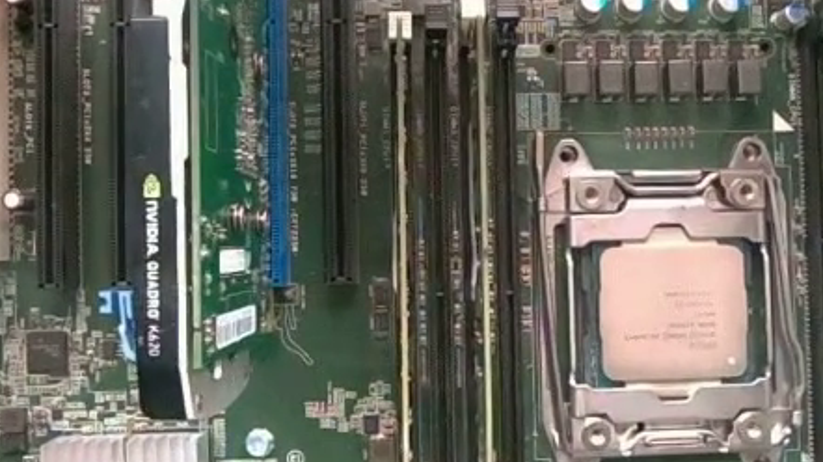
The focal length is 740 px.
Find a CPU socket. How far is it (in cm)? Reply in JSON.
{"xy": [667, 330], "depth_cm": 21.4}
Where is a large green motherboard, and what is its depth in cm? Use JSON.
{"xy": [397, 88], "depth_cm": 20.7}
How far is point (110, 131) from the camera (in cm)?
21.5
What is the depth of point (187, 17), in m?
0.151
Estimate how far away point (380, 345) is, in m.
0.218
